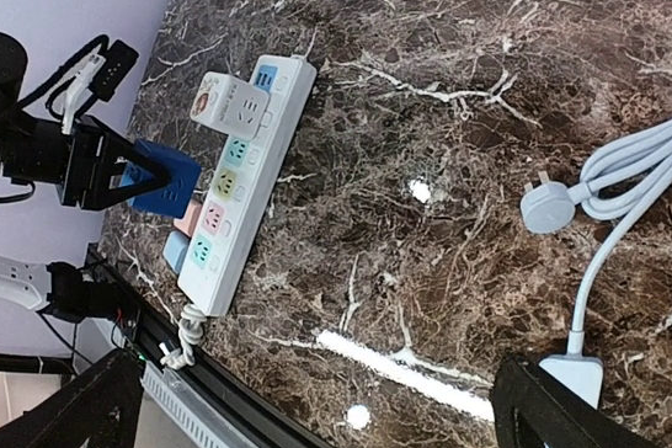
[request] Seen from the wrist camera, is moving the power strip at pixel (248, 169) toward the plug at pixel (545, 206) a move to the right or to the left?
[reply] right
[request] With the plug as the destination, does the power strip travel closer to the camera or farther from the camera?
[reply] closer
